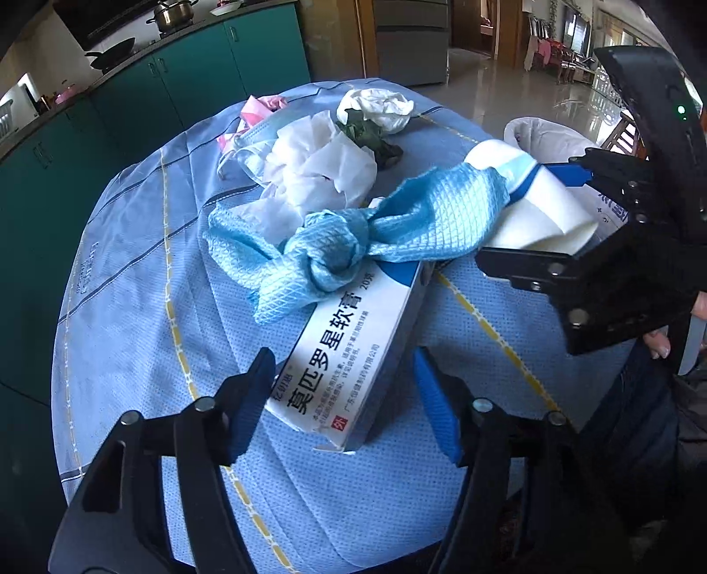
### From where this photo was taken, how far away is the knotted blue cloth at (353,237) (inches)?
About 4.6 in

### What is the depth value of the surface at (192,81) (inches)?
About 39.9 in

### How far does the camera sit from the surface at (562,260) (inches)?
About 3.4 in

